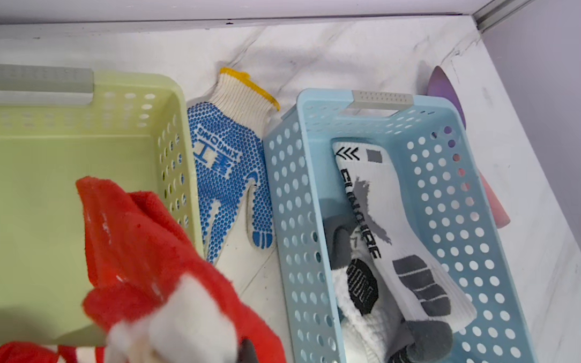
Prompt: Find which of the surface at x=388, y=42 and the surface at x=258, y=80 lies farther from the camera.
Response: The surface at x=388, y=42.

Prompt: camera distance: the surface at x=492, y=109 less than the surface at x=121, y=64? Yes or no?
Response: No.

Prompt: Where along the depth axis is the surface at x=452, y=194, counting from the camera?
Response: 17.0 in.

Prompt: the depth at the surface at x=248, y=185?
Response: 14.0 in.

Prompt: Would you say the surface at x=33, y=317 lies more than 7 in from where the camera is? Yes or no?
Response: Yes.

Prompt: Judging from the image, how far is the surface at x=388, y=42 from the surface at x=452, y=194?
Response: 8.8 in.

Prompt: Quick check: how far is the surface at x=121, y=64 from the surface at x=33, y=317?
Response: 8.6 in.

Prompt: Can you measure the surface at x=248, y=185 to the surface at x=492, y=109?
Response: 17.6 in.

